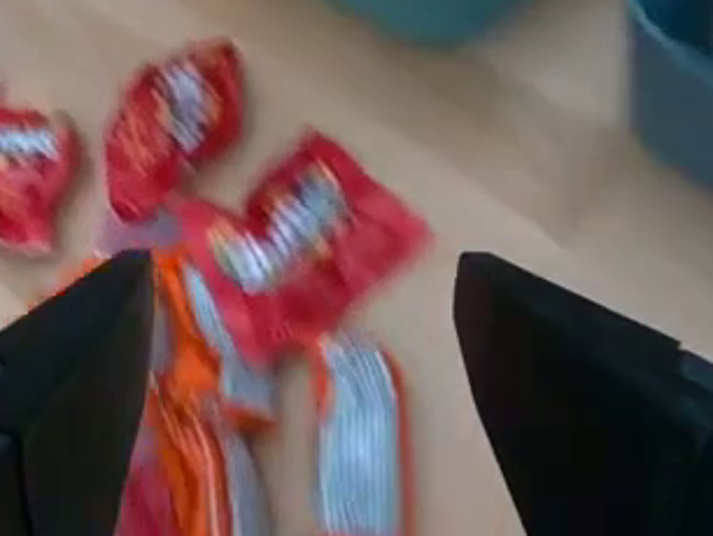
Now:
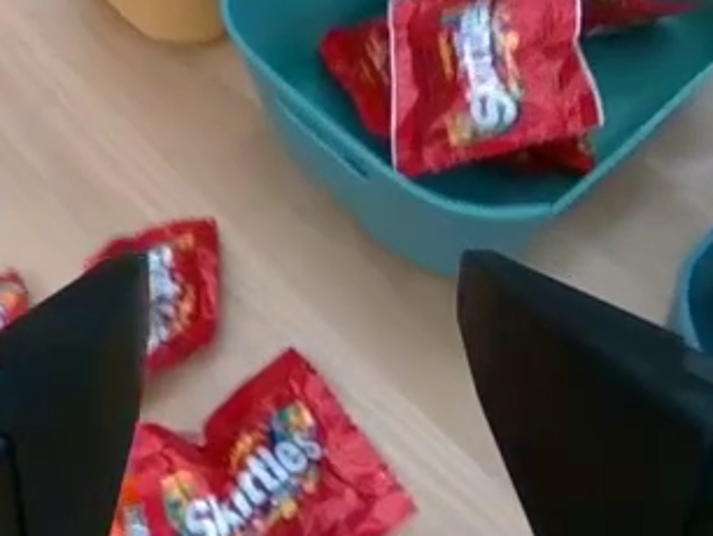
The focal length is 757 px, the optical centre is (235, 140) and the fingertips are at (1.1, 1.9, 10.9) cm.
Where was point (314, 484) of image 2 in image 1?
[346, 231]
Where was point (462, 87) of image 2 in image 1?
out of view
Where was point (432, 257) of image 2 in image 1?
[424, 23]
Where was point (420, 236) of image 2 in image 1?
[407, 1]
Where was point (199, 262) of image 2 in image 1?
[220, 72]
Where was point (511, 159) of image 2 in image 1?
out of view
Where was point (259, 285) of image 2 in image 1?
[274, 80]
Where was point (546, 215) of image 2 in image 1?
out of view
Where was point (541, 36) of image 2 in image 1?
out of view
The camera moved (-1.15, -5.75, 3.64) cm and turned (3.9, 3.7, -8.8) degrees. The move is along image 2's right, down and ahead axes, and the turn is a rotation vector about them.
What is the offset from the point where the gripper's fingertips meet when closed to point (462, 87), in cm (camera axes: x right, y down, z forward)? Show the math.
Match in image 1: out of view, so can't triangulate
Depth ≈ 26.5 cm
Right of the camera = (x − centre x) × depth ÷ focal length = (462 − 235) × 26.5 ÷ 757 = 7.9 cm
Down from the camera = (y − centre y) × depth ÷ focal length = (87 − 140) × 26.5 ÷ 757 = -1.9 cm
From the fingertips = (right, down, depth) − fingertips = (7.9, -1.9, 26.5) − (1.1, 1.9, 10.9) = (6.8, -3.8, 15.6) cm
Would closing now pinch that exact spot? no
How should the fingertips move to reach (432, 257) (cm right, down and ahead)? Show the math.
Match in image 1: (424, 23)
Lens distortion: small
Without the rotation = (424, 23) rotated by (-3.9, -3.7, 8.8) degrees = (383, 102)
Shift in y = 102 − 257 = -155 px
Pixels from centre = 102 − 140 = -38 px
Depth = (focal length × move down − pixels from centre × move ahead) ÷ shift = (757 × (-5.75) − (-38) × 3.64) ÷ (-155) = (-4352.75 − (-138.32)) ÷ (-155) = -4214.43 ÷ (-155) = 27.2 cm
Right of the camera = (x − centre x) × depth ÷ focal length = (432 − 235) × 27.2 ÷ 757 = 7.1 cm
Down from the camera = (y − centre y) × depth ÷ focal length = (257 − 140) × 27.2 ÷ 757 = 4.2 cm
From the fingertips = (right, down, depth) − fingertips = (7.1, 4.2, 27.2) − (1.1, 1.9, 10.9) = (6.0, 2.3, 16.3) cm
Would closing now pinch that exact spot? no
